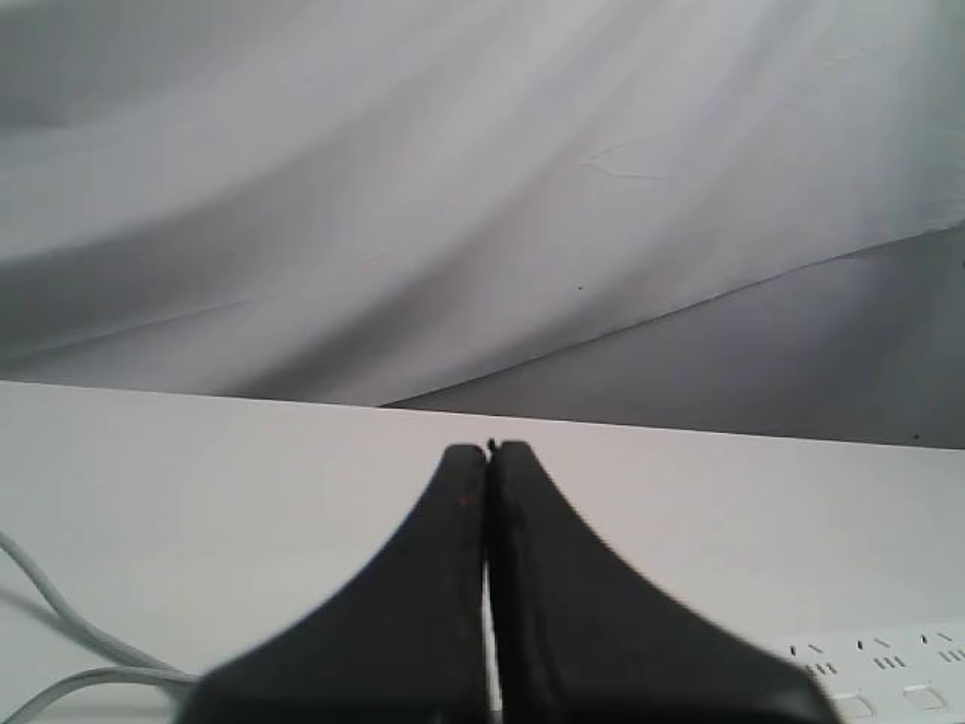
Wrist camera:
**Can you tell me how I should move the hand, sideways, vertically and forward or back, to get to the power strip (centimeters)?**
20.7 to the right, 23.2 down and 20.0 forward

